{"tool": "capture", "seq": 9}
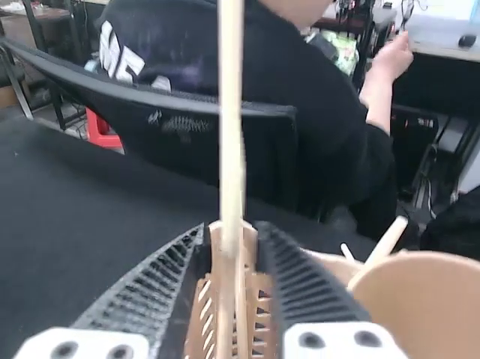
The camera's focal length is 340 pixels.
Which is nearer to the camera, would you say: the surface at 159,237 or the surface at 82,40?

the surface at 159,237

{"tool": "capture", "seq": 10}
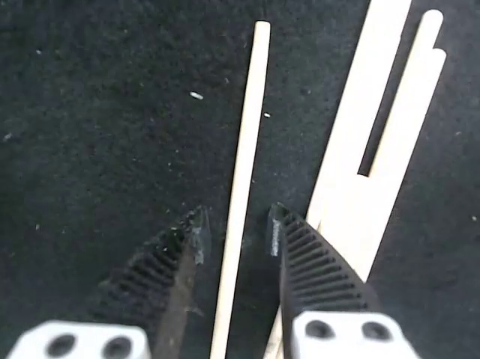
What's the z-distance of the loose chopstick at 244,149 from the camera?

0.116 meters

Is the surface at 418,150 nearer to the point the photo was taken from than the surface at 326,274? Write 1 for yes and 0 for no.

0

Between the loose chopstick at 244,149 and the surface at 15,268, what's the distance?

0.095 meters

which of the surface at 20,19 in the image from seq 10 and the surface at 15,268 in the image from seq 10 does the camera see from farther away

the surface at 15,268 in the image from seq 10

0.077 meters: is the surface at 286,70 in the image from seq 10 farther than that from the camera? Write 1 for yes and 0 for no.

1

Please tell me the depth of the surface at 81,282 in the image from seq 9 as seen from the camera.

0.315 meters

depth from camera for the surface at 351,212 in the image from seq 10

0.124 meters

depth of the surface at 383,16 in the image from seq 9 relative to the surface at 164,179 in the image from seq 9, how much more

0.609 meters

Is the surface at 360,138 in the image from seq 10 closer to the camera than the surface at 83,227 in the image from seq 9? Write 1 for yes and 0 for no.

1

